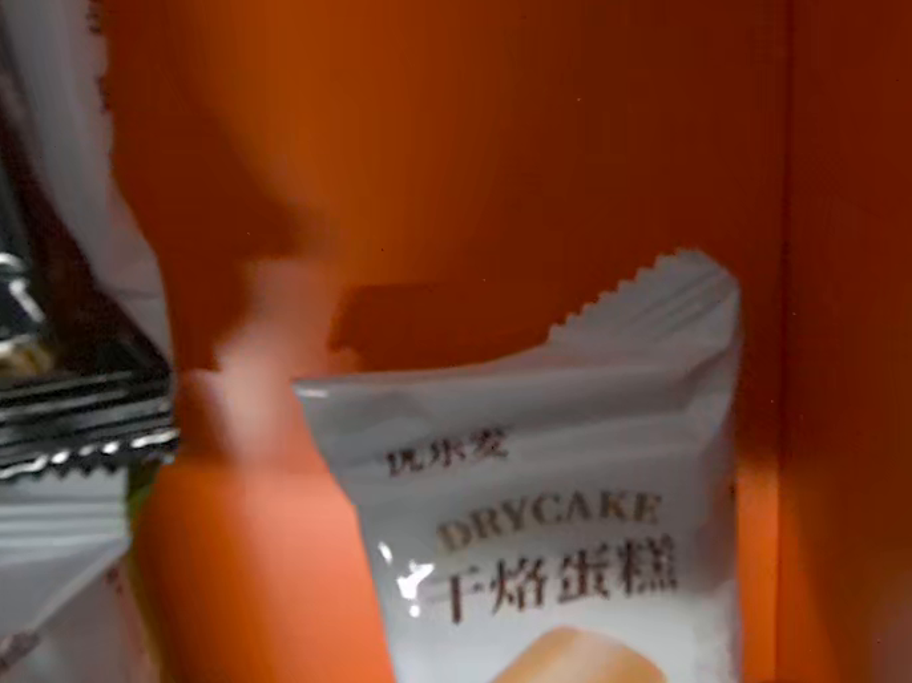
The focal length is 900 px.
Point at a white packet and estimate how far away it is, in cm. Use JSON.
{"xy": [551, 605], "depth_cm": 10.8}
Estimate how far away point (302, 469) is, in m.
0.123
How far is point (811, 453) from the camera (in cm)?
11.1
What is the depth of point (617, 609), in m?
0.108
